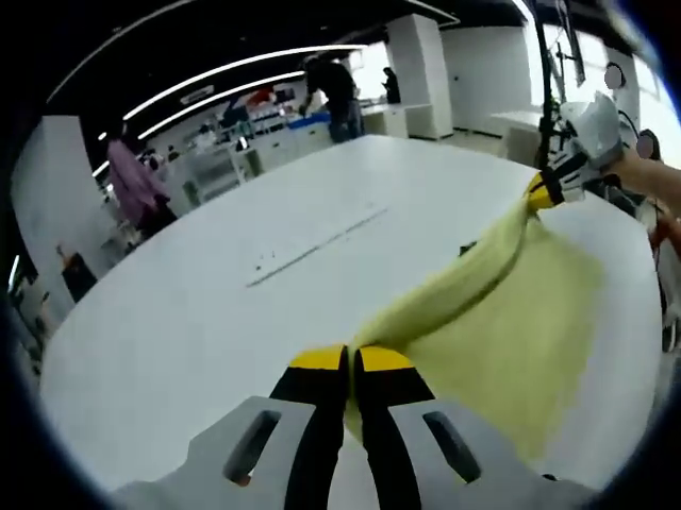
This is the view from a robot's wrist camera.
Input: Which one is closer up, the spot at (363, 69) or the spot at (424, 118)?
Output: spot at (424, 118)
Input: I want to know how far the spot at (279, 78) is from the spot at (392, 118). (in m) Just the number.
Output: 4.2
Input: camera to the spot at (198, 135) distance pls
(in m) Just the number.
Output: 4.3
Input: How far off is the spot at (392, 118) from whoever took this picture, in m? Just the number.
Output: 2.5
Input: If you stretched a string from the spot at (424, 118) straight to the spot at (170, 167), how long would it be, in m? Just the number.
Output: 3.8
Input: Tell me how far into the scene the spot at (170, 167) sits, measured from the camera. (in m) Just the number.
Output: 1.5
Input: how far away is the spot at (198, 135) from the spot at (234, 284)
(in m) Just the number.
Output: 6.3
